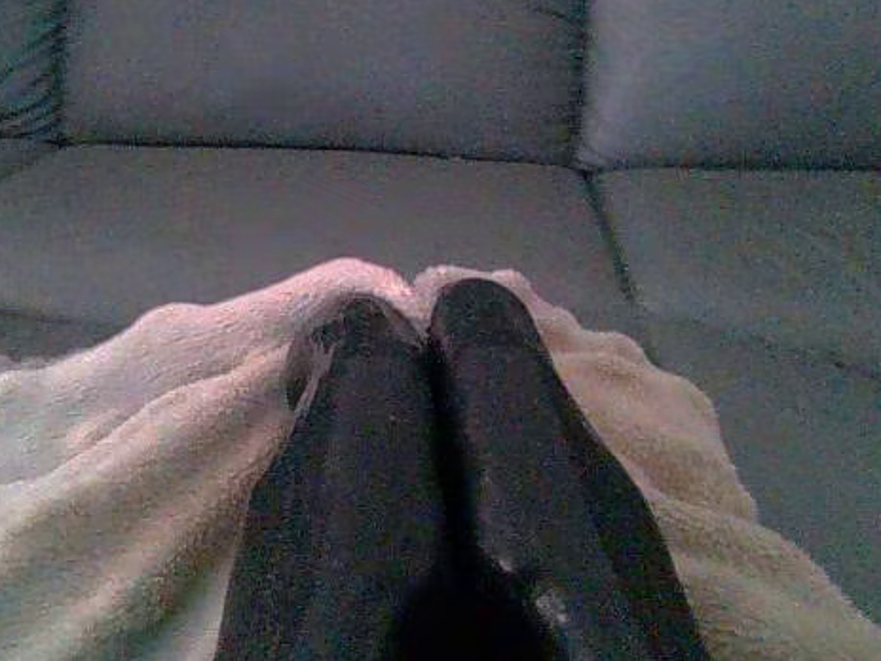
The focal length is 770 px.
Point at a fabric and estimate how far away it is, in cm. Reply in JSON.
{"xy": [382, 25], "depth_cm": 75.7}
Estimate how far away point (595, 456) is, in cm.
6.6
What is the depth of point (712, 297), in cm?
49.5
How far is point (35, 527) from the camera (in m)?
0.09
